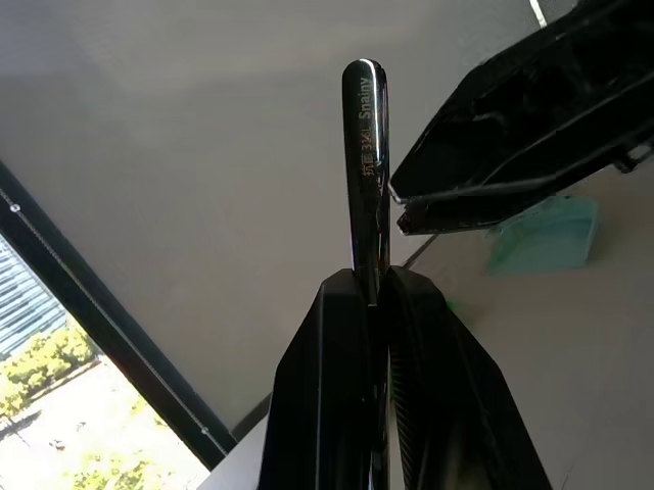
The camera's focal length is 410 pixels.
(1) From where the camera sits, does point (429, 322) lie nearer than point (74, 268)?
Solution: yes
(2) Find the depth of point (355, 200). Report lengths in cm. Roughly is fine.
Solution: 9
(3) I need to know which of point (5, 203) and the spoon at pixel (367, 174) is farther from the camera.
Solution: point (5, 203)
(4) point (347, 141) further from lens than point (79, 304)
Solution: no
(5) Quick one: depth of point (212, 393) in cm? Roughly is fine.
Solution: 73
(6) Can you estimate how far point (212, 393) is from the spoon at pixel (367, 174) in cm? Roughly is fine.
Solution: 73
